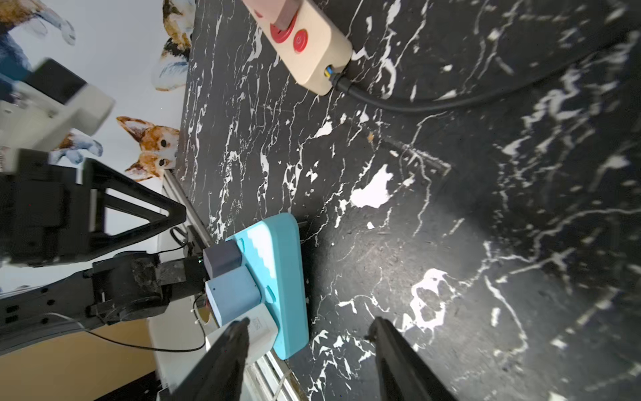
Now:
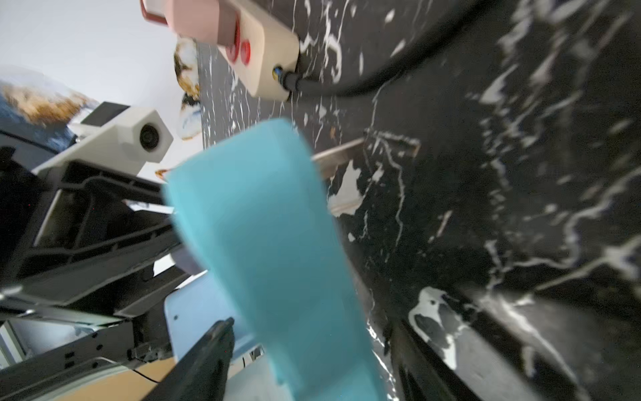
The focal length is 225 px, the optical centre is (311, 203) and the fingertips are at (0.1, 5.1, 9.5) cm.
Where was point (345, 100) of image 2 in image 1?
[390, 115]
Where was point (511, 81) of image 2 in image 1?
[524, 145]
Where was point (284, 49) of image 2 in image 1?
[341, 53]
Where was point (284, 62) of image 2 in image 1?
[337, 63]
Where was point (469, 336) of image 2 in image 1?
[458, 302]
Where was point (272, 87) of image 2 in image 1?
[319, 81]
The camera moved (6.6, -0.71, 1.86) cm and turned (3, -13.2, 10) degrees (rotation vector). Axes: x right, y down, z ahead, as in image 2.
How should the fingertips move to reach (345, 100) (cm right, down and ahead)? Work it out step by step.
Match in image 1: (390, 115)
Lens distortion: small
Corrected for the turn = (390, 115) rotated by (-3, 13.2, -10) degrees = (434, 102)
Shift in x = 434 − 345 = 89 px
Pixels from centre = 434 − 311 = 123 px
Depth = (focal length × move right − pixels from centre × move ahead) ÷ shift = (225 × 6.6 − 123 × 1.86) ÷ 89 = (1485 − 228.78) ÷ 89 = 1256.22 ÷ 89 = 14.1 cm
Right of the camera ≈ 2.1 cm
Down from the camera ≈ -6.0 cm
From the fingertips = (right, down, depth) − fingertips = (2.1, -6.0, 14.1) − (0.1, 5.1, 9.5) = (2.0, -11.1, 4.6) cm
Between the fingers? no
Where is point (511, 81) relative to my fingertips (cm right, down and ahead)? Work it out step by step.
Match in image 1: (524, 145)
Lens distortion: small
Corrected for the turn = (524, 145) rotated by (-3, 13.2, -10) degrees = (627, 90)
Shift in x = 627 − 511 = 116 px
Pixels from centre = 627 − 311 = 316 px
Depth = (focal length × move right − pixels from centre × move ahead) ÷ shift = (225 × 6.6 − 316 × 1.86) ÷ 116 = (1485 − 587.76) ÷ 116 = 897.24 ÷ 116 = 7.7 cm
Right of the camera ≈ 6.9 cm
Down from the camera ≈ -3.9 cm
From the fingertips = (right, down, depth) − fingertips = (6.9, -3.9, 7.7) − (0.1, 5.1, 9.5) = (6.8, -9.0, -1.8) cm
Between the fingers? no
